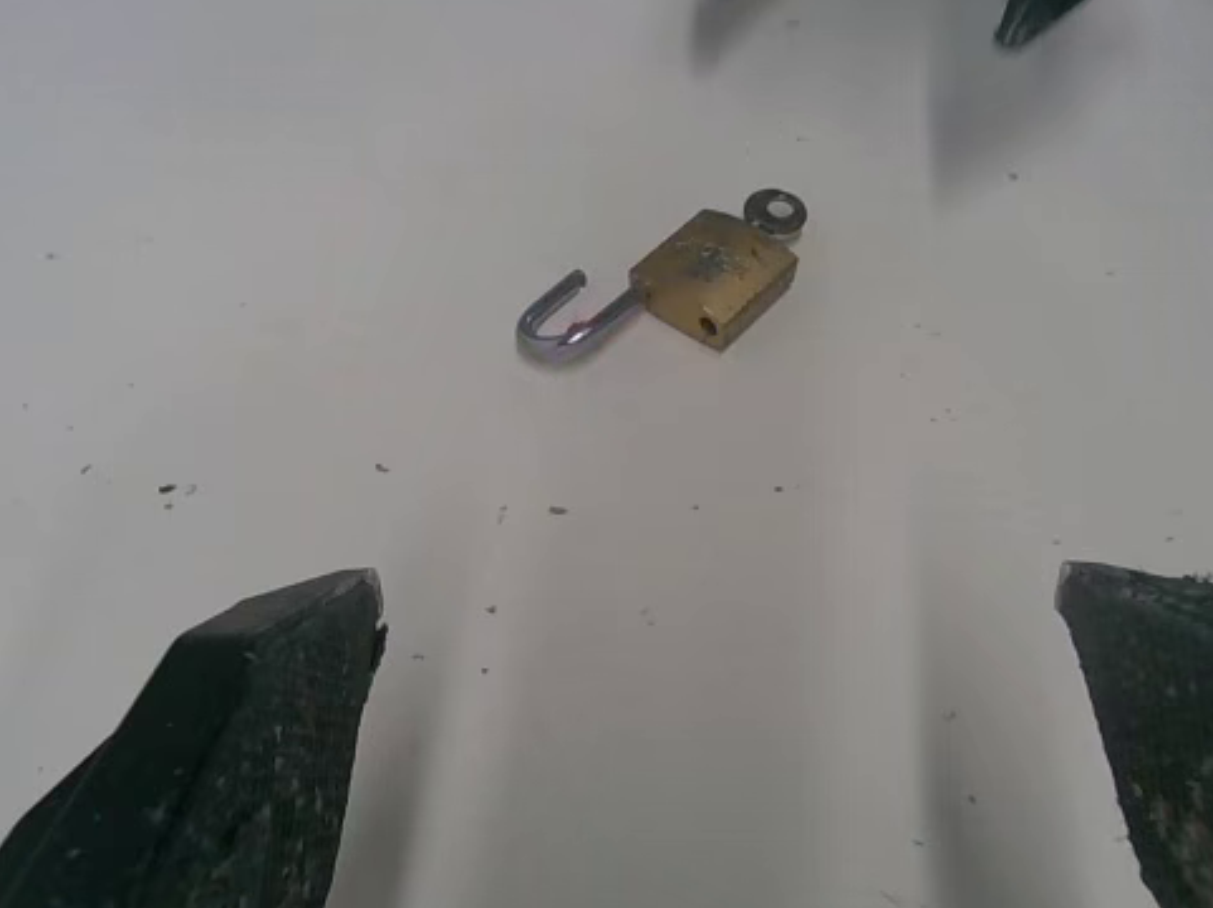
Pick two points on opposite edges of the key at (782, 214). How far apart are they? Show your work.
Real size ≈ 1.3 cm
Edge pixels: (747, 197), (804, 225)
Size in pixels = √((804 - 747)² + (225 - 197)²) = 64 px
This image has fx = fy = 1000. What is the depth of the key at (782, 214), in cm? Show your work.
Distance = focal length · real size / size in pixels = 1000 · 1.3 / 64 = 20.3 cm
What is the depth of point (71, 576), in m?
0.161
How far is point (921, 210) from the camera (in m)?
0.196
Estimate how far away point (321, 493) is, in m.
0.168
